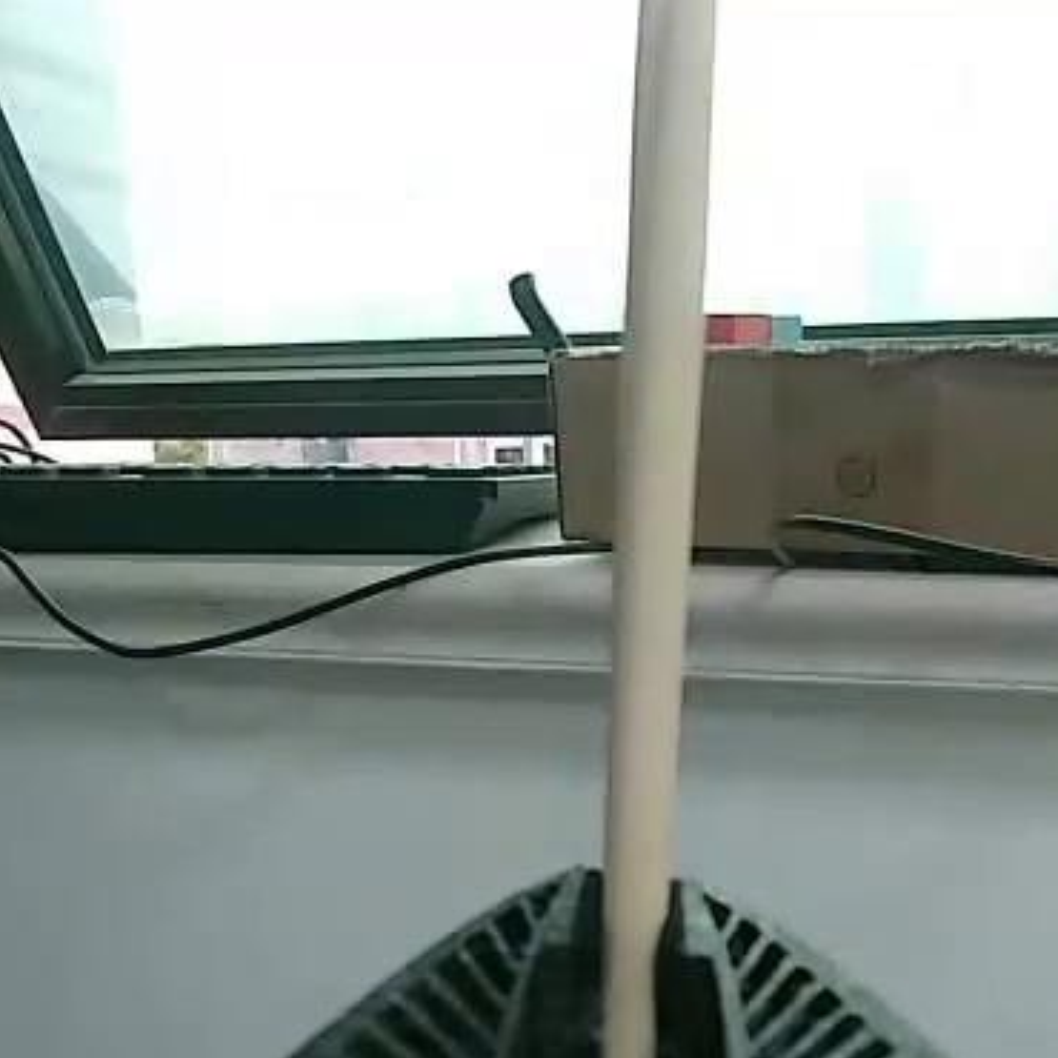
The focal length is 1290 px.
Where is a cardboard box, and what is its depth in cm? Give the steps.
Pixel: (939, 458)
Edge pixels: (1007, 344), (1007, 547)
Apparent size = 547 − 344 = 203 px
Physical size ≈ 4.9 cm
Depth = focal length × physical size ÷ apparent size = 1290 × 4.9 ÷ 203 = 31.1 cm
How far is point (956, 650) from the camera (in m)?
0.33
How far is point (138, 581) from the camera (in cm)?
37.5
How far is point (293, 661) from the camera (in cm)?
41.7
